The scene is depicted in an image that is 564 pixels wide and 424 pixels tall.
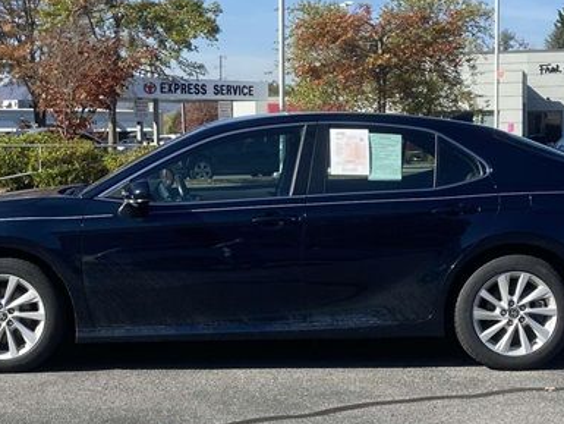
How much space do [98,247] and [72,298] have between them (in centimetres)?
36

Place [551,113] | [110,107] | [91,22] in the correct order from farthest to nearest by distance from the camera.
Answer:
[551,113] → [91,22] → [110,107]

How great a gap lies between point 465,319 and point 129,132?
52.7m

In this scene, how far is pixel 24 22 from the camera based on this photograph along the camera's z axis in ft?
124

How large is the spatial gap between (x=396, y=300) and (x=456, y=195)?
2.49 feet

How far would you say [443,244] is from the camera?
224 inches

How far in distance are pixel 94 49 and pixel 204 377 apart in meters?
20.3

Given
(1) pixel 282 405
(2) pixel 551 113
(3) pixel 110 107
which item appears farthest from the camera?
(2) pixel 551 113

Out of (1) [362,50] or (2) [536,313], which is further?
(1) [362,50]

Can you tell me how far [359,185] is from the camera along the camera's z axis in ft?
19.0

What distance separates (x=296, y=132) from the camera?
5845mm

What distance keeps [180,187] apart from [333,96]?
25.1 metres

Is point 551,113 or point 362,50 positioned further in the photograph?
point 551,113

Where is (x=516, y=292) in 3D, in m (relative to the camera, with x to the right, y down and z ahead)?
(1.48, 0.51, 5.76)

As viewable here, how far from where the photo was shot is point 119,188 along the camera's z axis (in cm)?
571

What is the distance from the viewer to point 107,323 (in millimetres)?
5621

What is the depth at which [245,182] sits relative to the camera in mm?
5779

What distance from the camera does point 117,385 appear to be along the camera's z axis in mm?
5511

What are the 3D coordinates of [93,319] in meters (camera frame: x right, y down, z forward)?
(-1.17, 0.66, 5.61)

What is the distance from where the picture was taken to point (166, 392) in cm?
535

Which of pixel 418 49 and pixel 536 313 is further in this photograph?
pixel 418 49

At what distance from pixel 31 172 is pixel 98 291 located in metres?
12.6

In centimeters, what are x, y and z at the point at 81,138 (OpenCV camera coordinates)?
(-462, -169, 2097)
